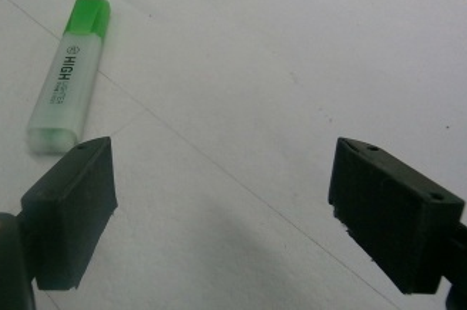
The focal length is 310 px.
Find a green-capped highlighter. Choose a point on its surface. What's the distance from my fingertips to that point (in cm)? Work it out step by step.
Where the fingertips would meet: pixel (219, 157), depth ≈ 11.2 cm
Green-capped highlighter: pixel (56, 125), depth ≈ 15.1 cm
Forward = object depth − fingertip depth = 15.1 − 11.2 = 3.9 cm
Right of the fingertips ≈ -7.6 cm
Down from the fingertips ≈ -1.3 cm
Straight-line distance = √(forward² + right² + down²) = √(3.9² + (-7.6)² + (-1.3)²) = 8.6 cm
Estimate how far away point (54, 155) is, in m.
0.16
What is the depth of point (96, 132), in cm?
16.8
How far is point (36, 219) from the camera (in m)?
0.07
